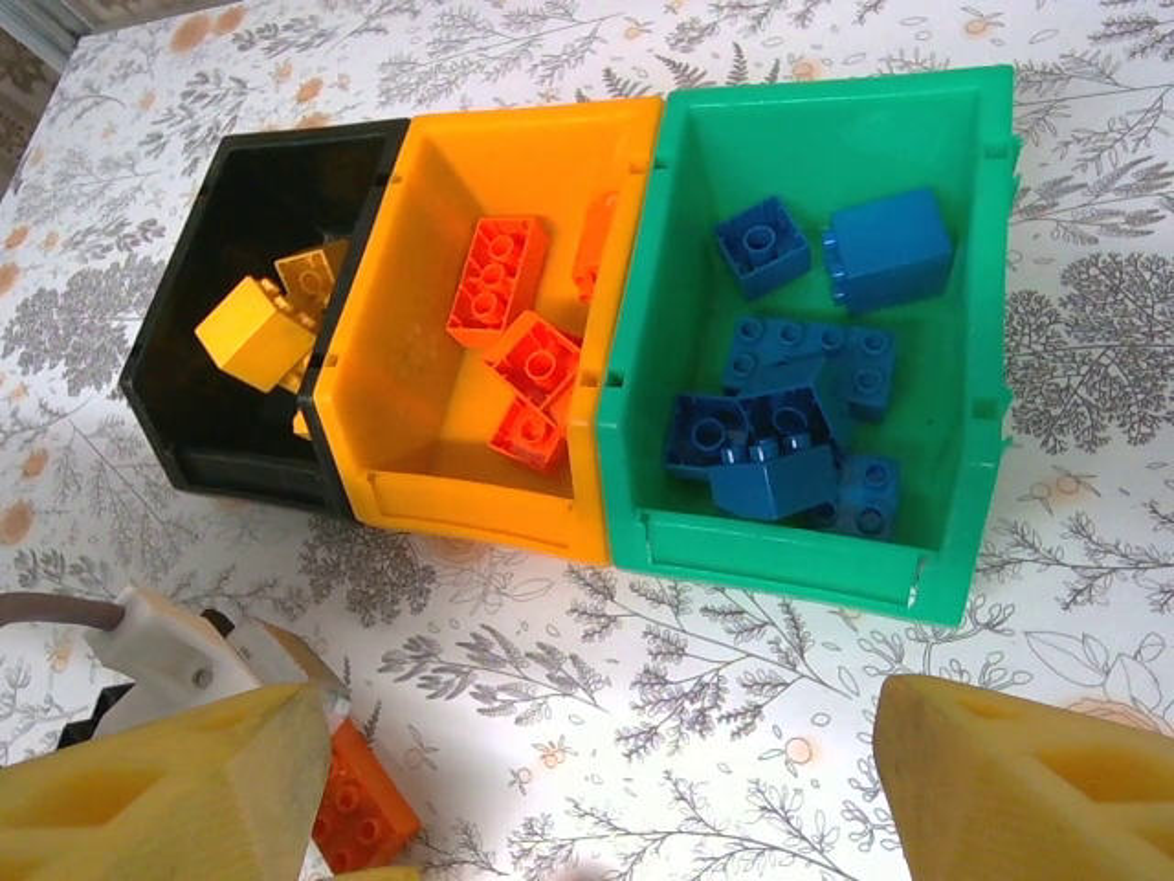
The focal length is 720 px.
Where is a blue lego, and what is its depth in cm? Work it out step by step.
Position in the image: (886, 246)
Edges: (875, 200), (900, 304)
Size in pixels = √((900 - 875)² + (304 - 200)²) = 107 px
True size ≈ 4.3 cm
Distance from the camera = focal length · true size / size in pixels = 720 · 4.3 / 107 = 28.9 cm
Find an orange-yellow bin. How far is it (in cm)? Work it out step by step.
Position in the image: (409, 402)
Edges: (455, 535), (504, 110)
Size in pixels = √((504 - 455)² + (535 - 110)²) = 428 px
True size ≈ 18.2 cm
Distance from the camera = focal length · true size / size in pixels = 720 · 18.2 / 428 = 30.6 cm
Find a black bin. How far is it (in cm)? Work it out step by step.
Position in the image: (283, 193)
Edges: (229, 494), (281, 132)
Size in pixels = √((281 - 229)² + (494 - 132)²) = 366 px
True size ≈ 18.1 cm
Distance from the camera = focal length · true size / size in pixels = 720 · 18.1 / 366 = 35.6 cm
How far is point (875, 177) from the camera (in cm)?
27.9
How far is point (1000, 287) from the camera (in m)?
0.212
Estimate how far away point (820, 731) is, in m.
0.258
